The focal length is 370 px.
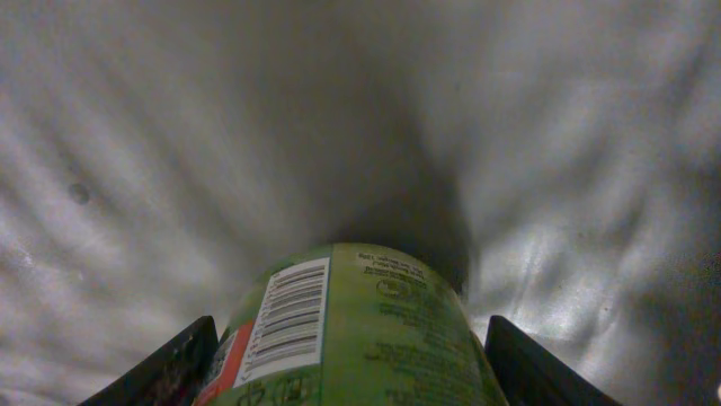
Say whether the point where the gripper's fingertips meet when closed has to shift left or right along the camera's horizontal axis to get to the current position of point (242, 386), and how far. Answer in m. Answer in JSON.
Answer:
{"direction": "left", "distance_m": 0.019}

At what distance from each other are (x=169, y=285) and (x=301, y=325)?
76 millimetres

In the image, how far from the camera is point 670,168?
9.0 cm

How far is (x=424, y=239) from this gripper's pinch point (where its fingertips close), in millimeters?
33

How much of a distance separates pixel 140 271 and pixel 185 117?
0.056 metres

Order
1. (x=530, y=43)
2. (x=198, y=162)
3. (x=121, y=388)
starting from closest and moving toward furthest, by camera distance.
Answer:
(x=121, y=388) < (x=530, y=43) < (x=198, y=162)

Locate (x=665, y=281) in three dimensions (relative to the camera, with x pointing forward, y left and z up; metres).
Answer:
(0.098, -0.083, -0.022)

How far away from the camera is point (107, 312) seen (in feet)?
0.422

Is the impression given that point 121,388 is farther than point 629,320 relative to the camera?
No

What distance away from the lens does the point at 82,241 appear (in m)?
0.121

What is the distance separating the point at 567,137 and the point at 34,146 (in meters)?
0.156

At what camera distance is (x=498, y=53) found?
0.295ft

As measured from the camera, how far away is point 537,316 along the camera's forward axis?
0.108 metres

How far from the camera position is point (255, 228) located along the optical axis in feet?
0.368

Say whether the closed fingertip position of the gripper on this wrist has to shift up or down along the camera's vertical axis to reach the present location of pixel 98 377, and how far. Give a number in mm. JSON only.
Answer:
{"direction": "down", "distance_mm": 32}

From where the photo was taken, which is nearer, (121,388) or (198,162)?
(121,388)

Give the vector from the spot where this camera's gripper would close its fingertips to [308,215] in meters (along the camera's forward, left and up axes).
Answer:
(0.014, 0.014, 0.031)

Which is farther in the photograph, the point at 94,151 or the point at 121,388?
the point at 94,151

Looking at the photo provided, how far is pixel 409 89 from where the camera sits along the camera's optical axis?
9.5cm

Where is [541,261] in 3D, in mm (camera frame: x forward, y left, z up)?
(103, -52, -17)

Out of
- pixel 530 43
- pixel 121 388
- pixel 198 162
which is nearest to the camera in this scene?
pixel 121 388

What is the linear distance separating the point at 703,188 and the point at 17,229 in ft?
0.669

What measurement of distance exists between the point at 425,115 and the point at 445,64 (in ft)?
0.044

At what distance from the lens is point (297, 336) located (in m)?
0.066

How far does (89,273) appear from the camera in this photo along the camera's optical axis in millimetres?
125

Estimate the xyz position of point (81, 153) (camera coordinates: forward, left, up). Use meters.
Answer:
(0.112, 0.085, 0.015)

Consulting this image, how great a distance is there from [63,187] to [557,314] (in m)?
0.158
